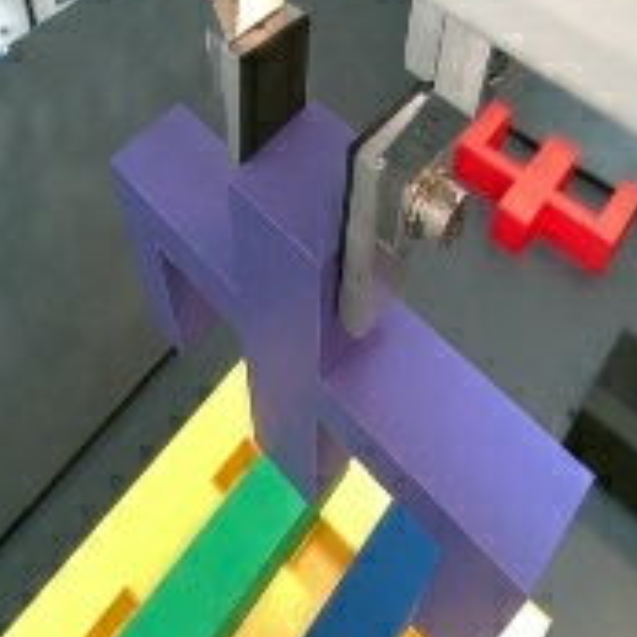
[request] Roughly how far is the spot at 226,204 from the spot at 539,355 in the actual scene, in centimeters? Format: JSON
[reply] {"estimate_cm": 37.0}
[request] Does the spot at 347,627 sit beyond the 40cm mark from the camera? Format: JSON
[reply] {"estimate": false}
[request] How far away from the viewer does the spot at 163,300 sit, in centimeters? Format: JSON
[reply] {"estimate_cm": 23.1}
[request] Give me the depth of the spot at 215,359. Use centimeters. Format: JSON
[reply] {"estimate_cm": 47.7}
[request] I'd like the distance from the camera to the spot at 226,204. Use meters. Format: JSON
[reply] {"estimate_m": 0.191}
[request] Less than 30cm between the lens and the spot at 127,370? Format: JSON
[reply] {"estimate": false}
